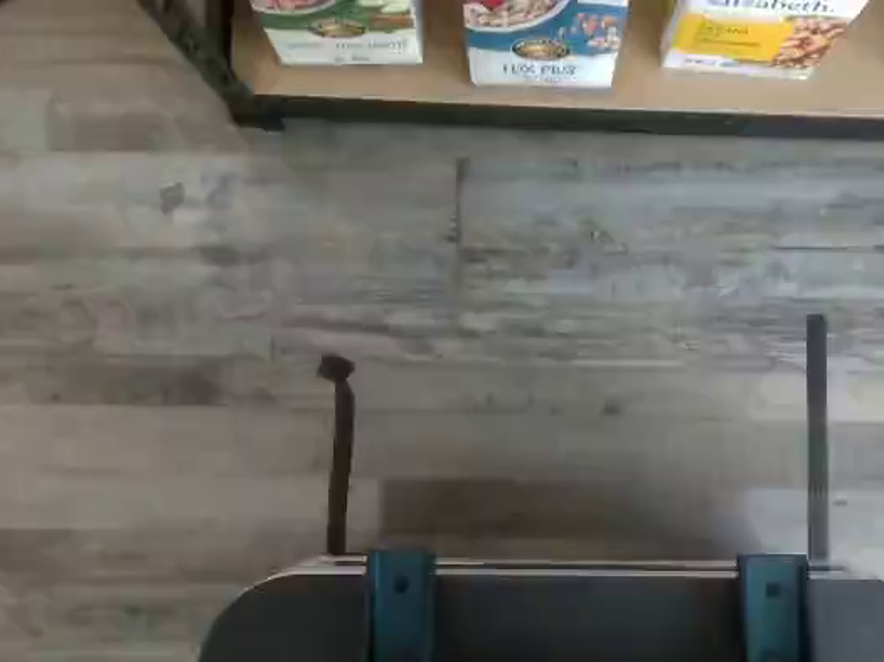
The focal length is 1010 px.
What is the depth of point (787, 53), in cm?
85.0
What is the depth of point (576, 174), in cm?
98.8
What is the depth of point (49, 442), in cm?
99.8
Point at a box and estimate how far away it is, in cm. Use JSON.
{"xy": [544, 42], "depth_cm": 82.1}
